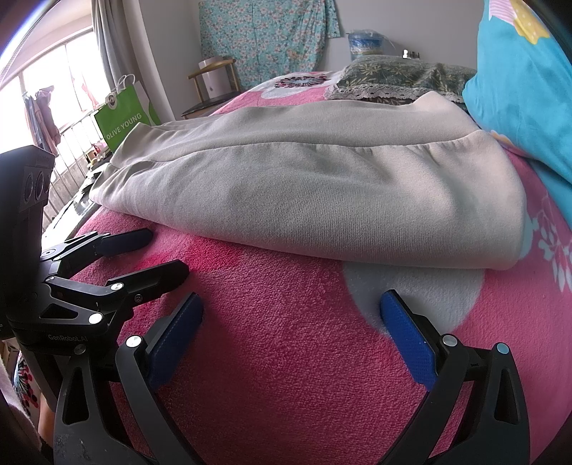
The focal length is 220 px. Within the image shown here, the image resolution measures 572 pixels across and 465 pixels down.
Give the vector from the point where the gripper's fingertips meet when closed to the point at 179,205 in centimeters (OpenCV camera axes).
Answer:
(-7.6, -5.6, 0.4)

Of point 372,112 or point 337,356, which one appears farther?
point 372,112

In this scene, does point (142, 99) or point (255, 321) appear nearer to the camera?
point (255, 321)

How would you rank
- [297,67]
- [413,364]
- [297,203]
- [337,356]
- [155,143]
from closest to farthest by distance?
[413,364] → [337,356] → [297,203] → [155,143] → [297,67]

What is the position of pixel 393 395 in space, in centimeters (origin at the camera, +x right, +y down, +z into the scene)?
(4.5, 7.1, 6.9)

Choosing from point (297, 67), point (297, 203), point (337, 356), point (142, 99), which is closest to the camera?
point (337, 356)

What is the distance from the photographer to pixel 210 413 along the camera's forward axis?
0.236 ft

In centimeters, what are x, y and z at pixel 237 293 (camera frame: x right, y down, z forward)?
(-2.9, 3.2, 11.4)

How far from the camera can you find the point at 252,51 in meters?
1.413

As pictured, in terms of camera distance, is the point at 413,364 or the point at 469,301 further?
the point at 469,301

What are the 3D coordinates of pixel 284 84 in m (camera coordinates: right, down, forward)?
(-0.015, -0.356, 0.436)

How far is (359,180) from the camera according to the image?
115 mm

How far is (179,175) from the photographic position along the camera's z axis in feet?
0.470

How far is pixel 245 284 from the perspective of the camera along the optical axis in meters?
0.118

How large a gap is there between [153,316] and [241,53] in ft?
7.160

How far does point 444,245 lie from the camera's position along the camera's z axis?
8.6 cm

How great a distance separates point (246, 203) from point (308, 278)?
5.3 centimetres

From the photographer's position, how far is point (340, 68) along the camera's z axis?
1333 millimetres

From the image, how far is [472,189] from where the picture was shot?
3.71 inches

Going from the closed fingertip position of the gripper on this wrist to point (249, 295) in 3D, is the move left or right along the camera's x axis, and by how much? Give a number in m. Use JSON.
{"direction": "left", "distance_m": 0.023}

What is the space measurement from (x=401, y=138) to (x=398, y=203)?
0.067 meters

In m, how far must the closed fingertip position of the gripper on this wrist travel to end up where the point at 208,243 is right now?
0.065

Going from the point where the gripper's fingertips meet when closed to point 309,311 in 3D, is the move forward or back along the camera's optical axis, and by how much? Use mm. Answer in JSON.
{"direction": "back", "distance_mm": 25}

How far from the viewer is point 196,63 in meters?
1.483

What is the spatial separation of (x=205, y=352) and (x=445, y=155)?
7.40 inches

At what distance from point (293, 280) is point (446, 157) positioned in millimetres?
128

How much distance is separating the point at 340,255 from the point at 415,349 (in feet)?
0.188
